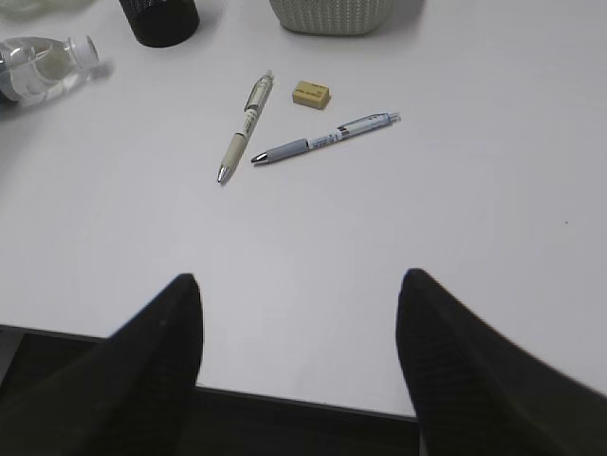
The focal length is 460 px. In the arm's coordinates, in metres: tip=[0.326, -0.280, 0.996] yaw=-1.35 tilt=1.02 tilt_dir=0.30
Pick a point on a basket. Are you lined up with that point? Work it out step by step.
Basket: at (306, 16)
Where the gripper would land if it went straight down: (339, 432)
Gap right in the image ≈ -0.009 m
Gap up in the image ≈ 0.394 m
Image right, in the arm's axes = (cos(yaw), sin(yaw)) = (cos(-1.35), sin(-1.35)) = (0.219, -0.976)
Image up, in the arm's axes = (-sin(yaw), cos(yaw)) = (0.976, 0.219)
Move = gap right · image right + gap up · image up = -0.009 · (0.219, -0.976) + 0.394 · (0.976, 0.219) = (0.383, 0.095) m
Goal = tip + move = (0.326, -0.280) + (0.383, 0.095) = (0.709, -0.185) m
Distance to move = √(0.383² + 0.095²) = 0.395 m
Lined up (within 0.02 m)? 0.395 ≥ 0.02, so no
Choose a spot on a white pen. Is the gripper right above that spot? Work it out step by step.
White pen: at (262, 87)
Where the gripper would land if it went straight down: (339, 432)
Gap right in the image ≈ -0.058 m
Gap up in the image ≈ 0.313 m
Image right, in the arm's axes = (cos(yaw), sin(yaw)) = (cos(-1.35), sin(-1.35)) = (0.219, -0.976)
Image up, in the arm's axes = (-sin(yaw), cos(yaw)) = (0.976, 0.219)
Move = gap right · image right + gap up · image up = -0.058 · (0.219, -0.976) + 0.313 · (0.976, 0.219) = (0.293, 0.125) m
Goal = tip + move = (0.326, -0.280) + (0.293, 0.125) = (0.619, -0.155) m
Distance to move = √(0.293² + 0.125²) = 0.319 m
Lined up (within 0.02 m)? 0.319 ≥ 0.02, so no
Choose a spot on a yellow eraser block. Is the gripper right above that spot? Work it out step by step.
Yellow eraser block: at (308, 94)
Where the gripper would land if it went straight down: (339, 432)
Gap right in the image ≈ -0.011 m
Gap up in the image ≈ 0.295 m
Image right, in the arm's axes = (cos(yaw), sin(yaw)) = (cos(-1.35), sin(-1.35)) = (0.219, -0.976)
Image up, in the arm's axes = (-sin(yaw), cos(yaw)) = (0.976, 0.219)
Move = gap right · image right + gap up · image up = -0.011 · (0.219, -0.976) + 0.295 · (0.976, 0.219) = (0.286, 0.075) m
Goal = tip + move = (0.326, -0.280) + (0.286, 0.075) = (0.612, -0.205) m
Distance to move = √(0.286² + 0.075²) = 0.296 m
Lined up (within 0.02 m)? 0.296 ≥ 0.02, so no
